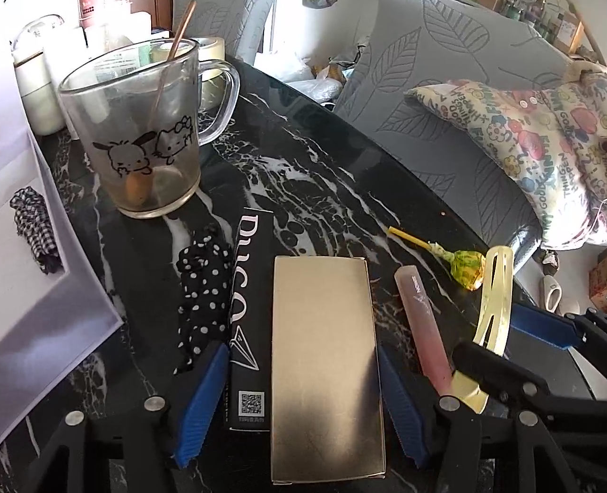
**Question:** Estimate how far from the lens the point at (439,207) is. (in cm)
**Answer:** about 23.3cm

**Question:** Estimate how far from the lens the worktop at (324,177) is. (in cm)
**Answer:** about 23.3cm

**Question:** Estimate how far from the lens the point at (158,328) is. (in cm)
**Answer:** about 14.4cm

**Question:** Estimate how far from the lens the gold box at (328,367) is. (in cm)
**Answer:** about 10.6cm

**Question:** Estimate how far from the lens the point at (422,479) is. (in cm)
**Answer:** about 10.9cm

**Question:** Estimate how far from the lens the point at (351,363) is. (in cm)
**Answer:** about 10.8cm

